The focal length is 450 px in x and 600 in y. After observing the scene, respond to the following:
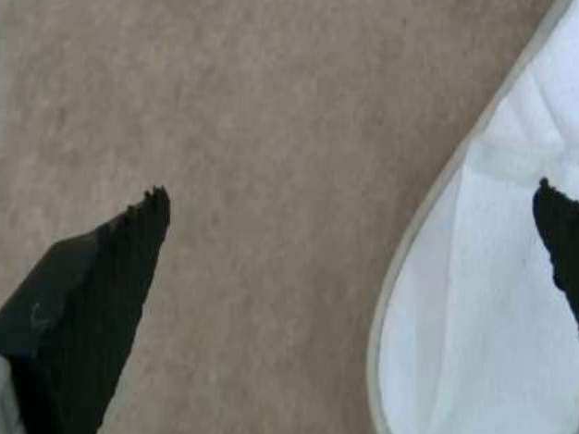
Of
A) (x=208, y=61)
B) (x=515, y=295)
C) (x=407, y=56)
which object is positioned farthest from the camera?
(x=208, y=61)

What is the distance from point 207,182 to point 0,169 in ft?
0.769

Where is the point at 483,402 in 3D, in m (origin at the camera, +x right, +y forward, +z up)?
(0.090, 0.203, -0.064)

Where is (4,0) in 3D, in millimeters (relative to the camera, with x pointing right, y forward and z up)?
(-280, 459, 161)

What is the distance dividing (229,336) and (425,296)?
0.141 m

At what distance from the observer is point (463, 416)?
0.206 metres

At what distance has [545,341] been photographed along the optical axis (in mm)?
196

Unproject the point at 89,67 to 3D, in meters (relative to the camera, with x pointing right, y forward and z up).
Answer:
(-0.170, 0.394, 0.097)

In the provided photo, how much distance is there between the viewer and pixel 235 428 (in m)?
0.297

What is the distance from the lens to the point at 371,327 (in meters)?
0.265

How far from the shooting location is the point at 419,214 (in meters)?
0.250

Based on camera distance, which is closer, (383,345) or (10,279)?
(383,345)

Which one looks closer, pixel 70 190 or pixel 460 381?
pixel 460 381

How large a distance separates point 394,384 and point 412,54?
0.487 feet

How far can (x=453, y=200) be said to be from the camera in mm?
215

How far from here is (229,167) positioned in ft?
1.052

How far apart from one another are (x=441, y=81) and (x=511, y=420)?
0.476 feet

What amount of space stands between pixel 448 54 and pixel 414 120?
0.036m

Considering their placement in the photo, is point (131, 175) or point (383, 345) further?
point (131, 175)

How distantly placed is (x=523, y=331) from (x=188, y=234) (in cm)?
22.4

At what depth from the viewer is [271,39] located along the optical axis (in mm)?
317

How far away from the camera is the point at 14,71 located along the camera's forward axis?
1.443ft

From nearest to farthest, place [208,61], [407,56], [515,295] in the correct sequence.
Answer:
[515,295] < [407,56] < [208,61]
